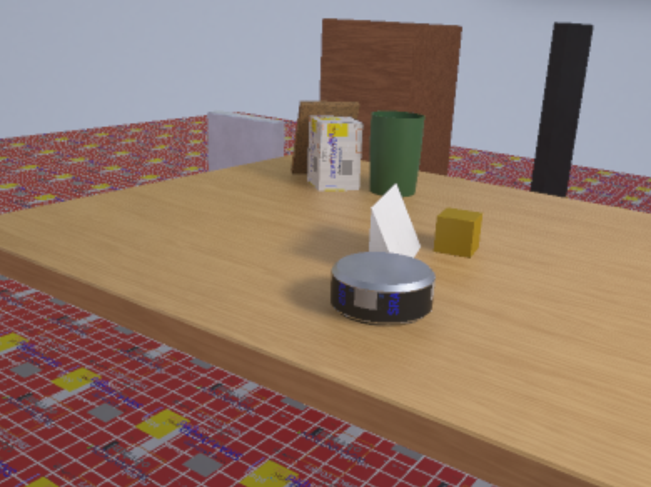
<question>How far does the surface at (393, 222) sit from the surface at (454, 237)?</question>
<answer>Around 7.5 cm</answer>
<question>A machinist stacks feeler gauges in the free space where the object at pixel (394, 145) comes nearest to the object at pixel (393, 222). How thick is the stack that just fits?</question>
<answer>Around 19.5 cm</answer>
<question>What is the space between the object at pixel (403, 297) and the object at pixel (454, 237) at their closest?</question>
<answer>Around 11.8 cm</answer>
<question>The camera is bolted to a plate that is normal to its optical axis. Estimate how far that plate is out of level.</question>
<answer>Around 72 degrees</answer>
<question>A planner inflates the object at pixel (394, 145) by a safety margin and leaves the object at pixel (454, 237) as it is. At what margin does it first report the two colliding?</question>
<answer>Around 18.8 cm</answer>
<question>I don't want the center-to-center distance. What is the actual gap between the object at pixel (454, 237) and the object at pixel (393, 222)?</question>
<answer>Around 1.5 cm</answer>
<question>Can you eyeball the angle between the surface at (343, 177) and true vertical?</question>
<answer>Around 0 degrees</answer>
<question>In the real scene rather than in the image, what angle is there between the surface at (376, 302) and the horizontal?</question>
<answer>Around 90 degrees</answer>
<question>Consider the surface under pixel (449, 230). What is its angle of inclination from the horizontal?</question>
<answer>Around 90 degrees</answer>
